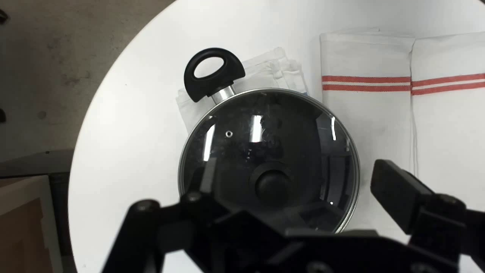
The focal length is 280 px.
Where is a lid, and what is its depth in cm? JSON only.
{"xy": [270, 147], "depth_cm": 37.1}
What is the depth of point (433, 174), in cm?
49.6
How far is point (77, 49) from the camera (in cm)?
115.5
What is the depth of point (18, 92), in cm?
117.3
